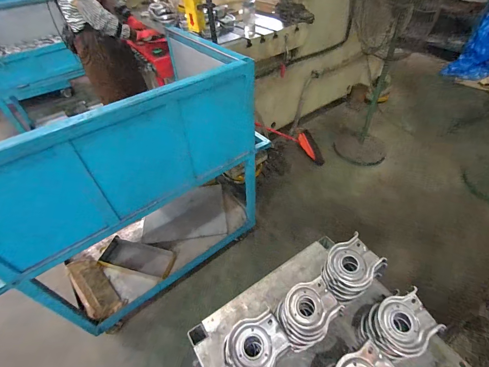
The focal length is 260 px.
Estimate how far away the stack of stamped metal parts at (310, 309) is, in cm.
60.4
